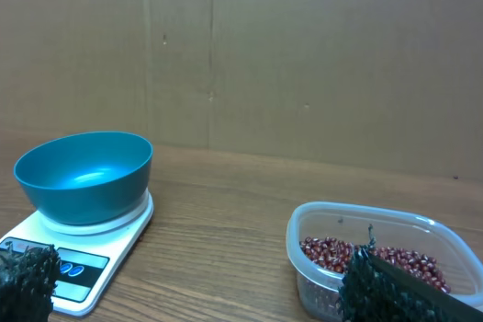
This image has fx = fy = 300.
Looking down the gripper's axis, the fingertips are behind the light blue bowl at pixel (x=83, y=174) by 32.2 cm.
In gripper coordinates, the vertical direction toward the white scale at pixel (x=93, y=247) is down.
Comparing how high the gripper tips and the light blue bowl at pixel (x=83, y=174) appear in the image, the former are lower.
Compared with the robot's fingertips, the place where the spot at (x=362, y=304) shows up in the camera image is lower.
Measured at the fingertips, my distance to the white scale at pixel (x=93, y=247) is 28.8 cm.
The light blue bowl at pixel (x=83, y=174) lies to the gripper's left.
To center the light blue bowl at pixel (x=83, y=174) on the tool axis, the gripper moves 18.5 cm left and 14.1 cm down.
